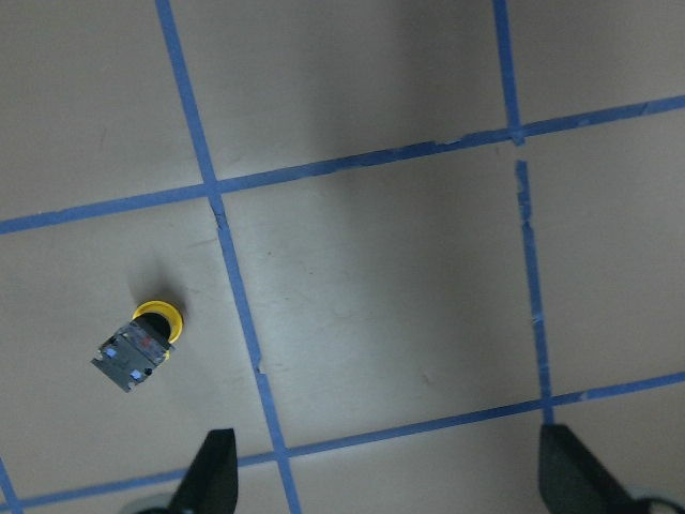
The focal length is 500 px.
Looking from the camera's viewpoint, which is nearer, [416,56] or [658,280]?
[416,56]

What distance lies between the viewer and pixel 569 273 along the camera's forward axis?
41.7cm

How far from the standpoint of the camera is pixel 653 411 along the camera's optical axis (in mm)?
450

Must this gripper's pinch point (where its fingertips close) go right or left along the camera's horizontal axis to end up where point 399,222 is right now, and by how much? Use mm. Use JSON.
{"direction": "right", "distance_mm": 31}

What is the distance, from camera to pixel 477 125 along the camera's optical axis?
1.267 feet

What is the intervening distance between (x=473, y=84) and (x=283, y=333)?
25.0 centimetres

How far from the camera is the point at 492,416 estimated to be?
44.4 cm

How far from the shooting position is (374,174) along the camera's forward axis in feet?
1.283

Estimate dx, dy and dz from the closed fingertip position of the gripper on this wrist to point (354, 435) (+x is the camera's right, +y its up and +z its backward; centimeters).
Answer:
(-0.4, -10.0, -28.2)

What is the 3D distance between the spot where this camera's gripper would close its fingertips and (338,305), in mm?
255

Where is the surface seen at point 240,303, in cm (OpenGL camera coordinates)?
(-8.7, -3.7, -41.0)

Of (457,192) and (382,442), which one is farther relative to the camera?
(382,442)

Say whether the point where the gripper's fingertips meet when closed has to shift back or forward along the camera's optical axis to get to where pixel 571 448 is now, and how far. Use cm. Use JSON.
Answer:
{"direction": "back", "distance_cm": 3.3}

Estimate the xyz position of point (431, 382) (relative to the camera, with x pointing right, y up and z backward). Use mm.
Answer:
(76, -108, -434)

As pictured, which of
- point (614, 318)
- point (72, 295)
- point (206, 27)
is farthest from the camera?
point (614, 318)

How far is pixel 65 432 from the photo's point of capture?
0.429 meters

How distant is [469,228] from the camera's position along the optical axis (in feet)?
1.327

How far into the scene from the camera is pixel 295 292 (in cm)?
41.0

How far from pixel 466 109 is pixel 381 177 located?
3.25 inches

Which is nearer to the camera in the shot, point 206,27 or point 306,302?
point 206,27

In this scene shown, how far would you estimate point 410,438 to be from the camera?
0.446 meters

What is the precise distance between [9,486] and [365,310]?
1.163ft

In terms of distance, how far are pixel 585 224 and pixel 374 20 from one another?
9.19 inches

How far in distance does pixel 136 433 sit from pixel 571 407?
385mm

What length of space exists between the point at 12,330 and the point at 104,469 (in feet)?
0.476

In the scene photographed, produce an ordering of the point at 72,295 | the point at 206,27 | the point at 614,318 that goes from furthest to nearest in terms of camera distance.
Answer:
the point at 614,318
the point at 72,295
the point at 206,27

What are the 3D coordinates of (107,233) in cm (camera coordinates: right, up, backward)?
(-18.8, 2.0, -39.2)
